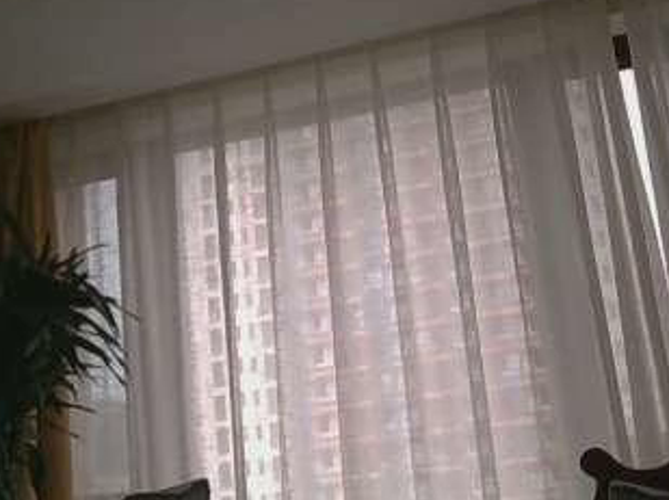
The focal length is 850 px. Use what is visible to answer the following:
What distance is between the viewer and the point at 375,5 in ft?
7.71

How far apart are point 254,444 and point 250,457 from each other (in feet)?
0.13

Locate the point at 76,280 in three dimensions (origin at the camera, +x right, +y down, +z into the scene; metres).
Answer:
(-0.661, 0.080, 2.213)

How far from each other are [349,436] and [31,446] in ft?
2.85

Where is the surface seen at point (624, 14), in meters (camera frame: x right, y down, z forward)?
(0.869, -0.706, 2.541)

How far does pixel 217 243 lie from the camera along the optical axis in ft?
9.01

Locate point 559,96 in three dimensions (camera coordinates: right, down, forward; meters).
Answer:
(0.669, -0.455, 2.518)

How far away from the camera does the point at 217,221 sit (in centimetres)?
276.4

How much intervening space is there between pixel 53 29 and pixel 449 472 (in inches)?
63.38

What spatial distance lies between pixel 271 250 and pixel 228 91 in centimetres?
57.7

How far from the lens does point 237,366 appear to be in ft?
8.60

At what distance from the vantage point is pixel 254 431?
2552 mm

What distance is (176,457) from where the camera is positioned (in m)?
2.63

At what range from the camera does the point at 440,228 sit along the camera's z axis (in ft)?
8.31

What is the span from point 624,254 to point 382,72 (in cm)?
94.7

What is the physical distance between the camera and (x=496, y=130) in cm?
254.8

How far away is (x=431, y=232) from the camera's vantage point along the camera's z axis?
2.54m

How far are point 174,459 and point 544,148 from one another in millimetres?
1475
